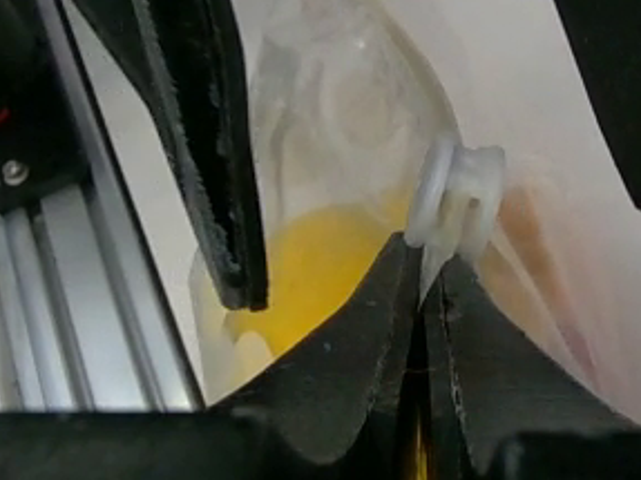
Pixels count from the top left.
Please determine how far apart point <128, 195> and point <630, 110> are.
a. 79.7 centimeters b. 41.1 centimeters
Answer:
b
Tell me the distance from the viewpoint to point <630, 110>.
a. 47.4 centimeters b. 29.2 centimeters c. 18.0 centimeters d. 11.1 centimeters
Answer:
d
Looking at this photo, what's the depth of point <164, 48>?
a. 16.1 centimeters b. 8.8 centimeters c. 4.8 centimeters
Answer:
b
